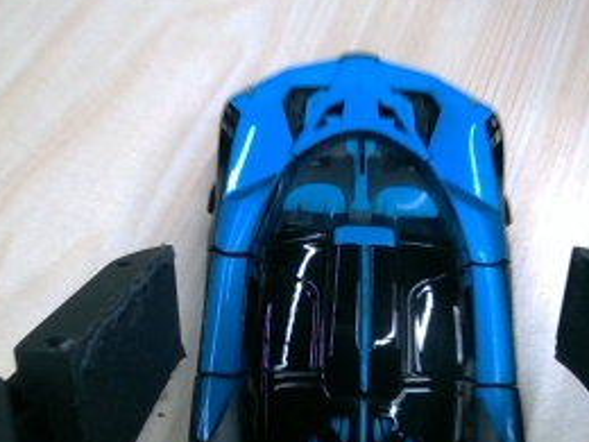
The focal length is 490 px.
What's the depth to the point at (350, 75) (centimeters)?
approximately 12.8 cm

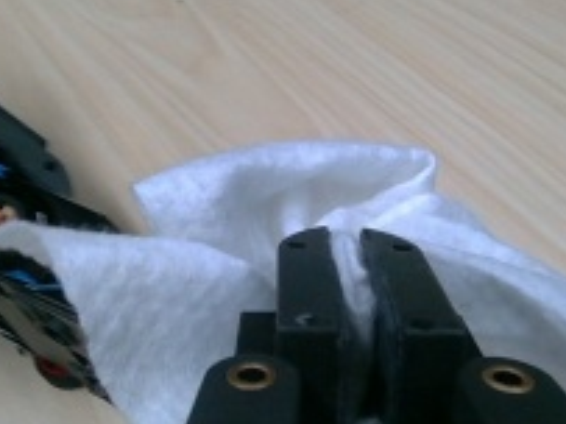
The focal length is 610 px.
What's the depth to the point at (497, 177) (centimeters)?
approximately 22.6 cm

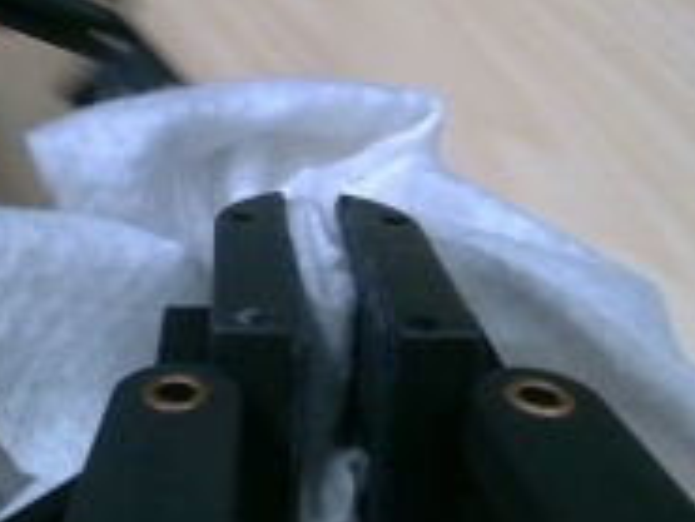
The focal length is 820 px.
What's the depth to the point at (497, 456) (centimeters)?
approximately 6.5 cm

